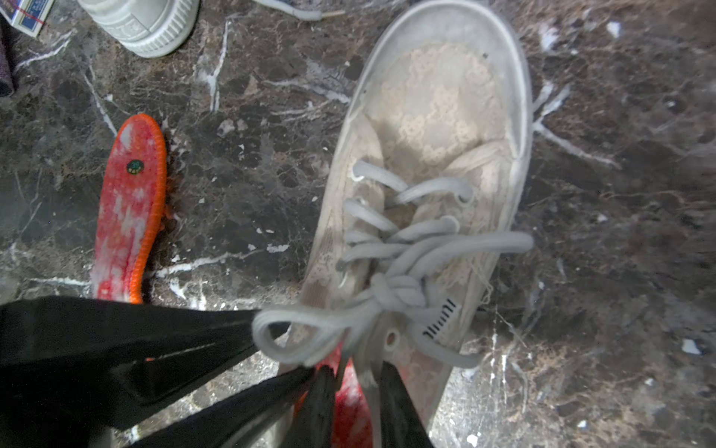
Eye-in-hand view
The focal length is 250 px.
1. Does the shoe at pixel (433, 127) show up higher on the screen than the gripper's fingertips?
yes
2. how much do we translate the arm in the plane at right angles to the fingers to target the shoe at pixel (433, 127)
3.8 centimeters right; 7.5 centimeters up
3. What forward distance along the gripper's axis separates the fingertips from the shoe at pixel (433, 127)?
6.9 centimeters
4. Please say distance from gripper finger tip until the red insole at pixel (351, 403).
1.8 centimeters
